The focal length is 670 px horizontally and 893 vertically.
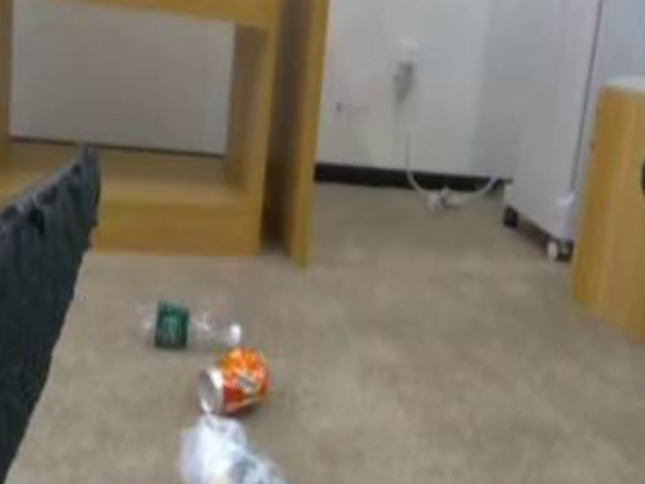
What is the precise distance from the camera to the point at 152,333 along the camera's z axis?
1.133m

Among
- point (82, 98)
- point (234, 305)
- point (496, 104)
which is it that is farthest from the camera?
point (496, 104)

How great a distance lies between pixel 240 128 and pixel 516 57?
1.153 metres

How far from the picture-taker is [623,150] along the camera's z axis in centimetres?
148.3

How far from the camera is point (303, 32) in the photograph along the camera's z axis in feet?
4.826

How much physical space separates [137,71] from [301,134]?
0.713m

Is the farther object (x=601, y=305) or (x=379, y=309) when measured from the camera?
(x=601, y=305)

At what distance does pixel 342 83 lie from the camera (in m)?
2.152

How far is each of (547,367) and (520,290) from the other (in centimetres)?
35.7

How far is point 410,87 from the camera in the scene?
221.8cm

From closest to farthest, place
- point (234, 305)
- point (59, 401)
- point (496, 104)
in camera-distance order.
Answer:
point (59, 401)
point (234, 305)
point (496, 104)

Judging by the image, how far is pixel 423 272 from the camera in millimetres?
1616

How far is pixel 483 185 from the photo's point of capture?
7.846 ft

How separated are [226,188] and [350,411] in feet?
2.239

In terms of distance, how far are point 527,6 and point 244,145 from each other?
1.240m

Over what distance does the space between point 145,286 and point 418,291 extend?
597mm

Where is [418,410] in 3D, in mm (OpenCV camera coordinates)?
(155, 200, 1085)

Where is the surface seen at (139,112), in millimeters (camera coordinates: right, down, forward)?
(-542, -292, 1963)

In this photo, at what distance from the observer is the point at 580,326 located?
4.874 feet

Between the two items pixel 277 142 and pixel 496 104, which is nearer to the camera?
pixel 277 142

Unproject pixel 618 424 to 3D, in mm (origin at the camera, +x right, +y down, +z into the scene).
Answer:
(506, 231, 1150)

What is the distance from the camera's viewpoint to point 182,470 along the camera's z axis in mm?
804
